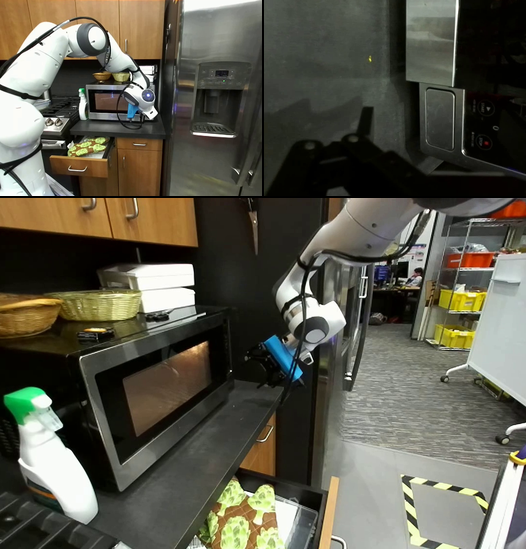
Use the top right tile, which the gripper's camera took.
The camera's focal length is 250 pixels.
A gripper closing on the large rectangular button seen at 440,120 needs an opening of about 3.2 centimetres.
